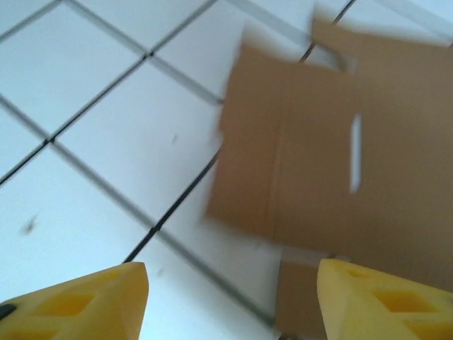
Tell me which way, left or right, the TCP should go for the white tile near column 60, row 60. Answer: Relative to my fingers, the white tile near column 60, row 60 is on my left.
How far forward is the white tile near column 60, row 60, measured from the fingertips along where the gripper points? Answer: The forward distance from the fingertips along the gripper's pointing direction to the white tile near column 60, row 60 is 6.6 inches.
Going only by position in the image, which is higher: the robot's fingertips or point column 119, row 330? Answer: The robot's fingertips are higher in the image.
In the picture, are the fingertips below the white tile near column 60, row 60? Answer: Yes.
